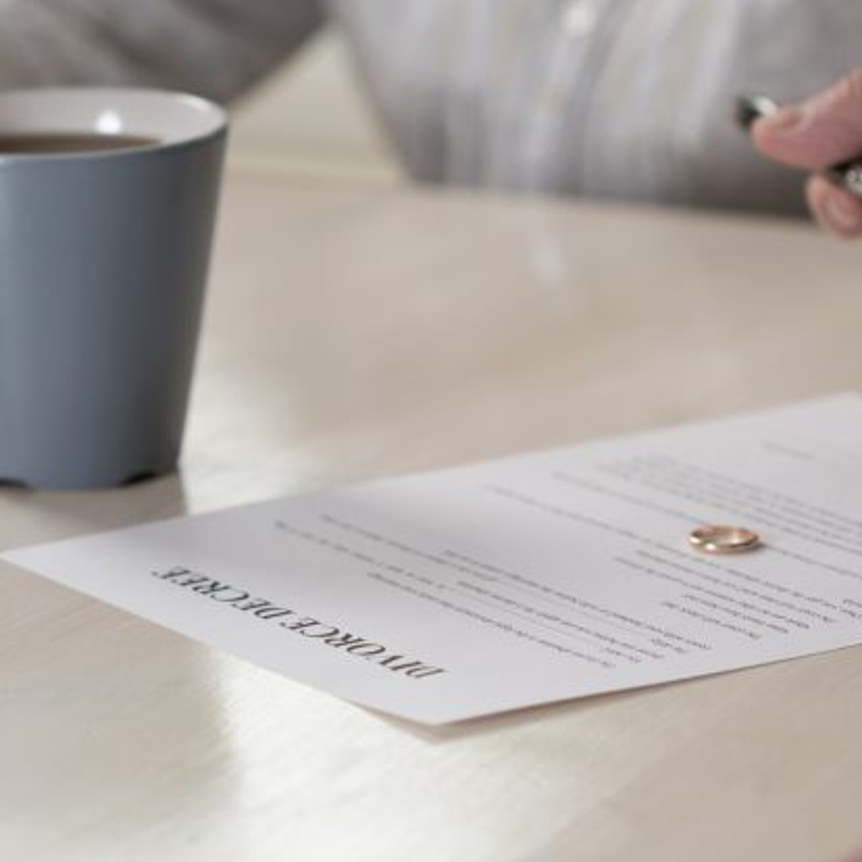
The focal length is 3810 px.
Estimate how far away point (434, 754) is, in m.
0.875
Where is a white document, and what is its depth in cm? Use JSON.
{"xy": [627, 556], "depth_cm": 99.1}
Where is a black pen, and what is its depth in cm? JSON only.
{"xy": [840, 173], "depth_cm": 113.2}
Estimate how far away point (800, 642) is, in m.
0.929
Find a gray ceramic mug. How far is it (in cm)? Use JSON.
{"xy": [48, 271], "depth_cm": 101.9}
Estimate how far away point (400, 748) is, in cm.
87.8
